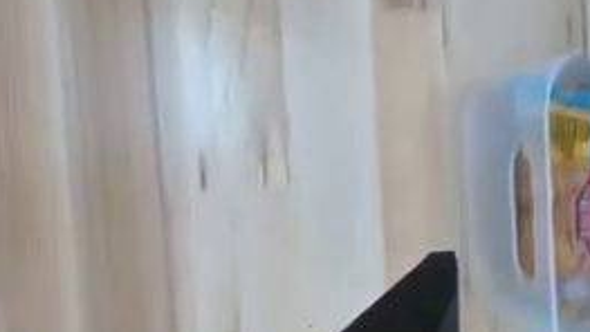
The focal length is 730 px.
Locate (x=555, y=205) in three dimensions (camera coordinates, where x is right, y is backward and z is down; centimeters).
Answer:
(12.5, -33.5, 1.9)

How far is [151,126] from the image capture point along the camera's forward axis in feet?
1.050

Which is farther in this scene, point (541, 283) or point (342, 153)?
point (342, 153)

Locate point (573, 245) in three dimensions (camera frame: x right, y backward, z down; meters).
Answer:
(0.133, -0.334, 0.039)

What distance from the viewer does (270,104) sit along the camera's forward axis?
33.6 cm

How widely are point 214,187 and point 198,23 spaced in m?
0.069

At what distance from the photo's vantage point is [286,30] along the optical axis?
337 millimetres

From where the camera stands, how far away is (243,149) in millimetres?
332

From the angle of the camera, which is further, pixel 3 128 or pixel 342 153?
pixel 342 153

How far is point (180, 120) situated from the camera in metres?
0.324

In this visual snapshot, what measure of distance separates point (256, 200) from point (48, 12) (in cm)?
11.0

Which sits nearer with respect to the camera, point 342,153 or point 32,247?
point 32,247

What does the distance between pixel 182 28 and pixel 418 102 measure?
0.115 m

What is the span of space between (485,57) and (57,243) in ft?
0.707

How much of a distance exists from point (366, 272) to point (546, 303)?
0.297 feet

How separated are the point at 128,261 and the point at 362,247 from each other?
0.103 meters

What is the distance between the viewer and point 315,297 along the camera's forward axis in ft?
1.136

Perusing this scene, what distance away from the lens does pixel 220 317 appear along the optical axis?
0.332 meters

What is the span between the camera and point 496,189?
355 mm

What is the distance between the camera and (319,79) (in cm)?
34.3

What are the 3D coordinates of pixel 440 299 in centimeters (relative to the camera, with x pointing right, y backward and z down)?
(1.7, -8.6, 1.6)
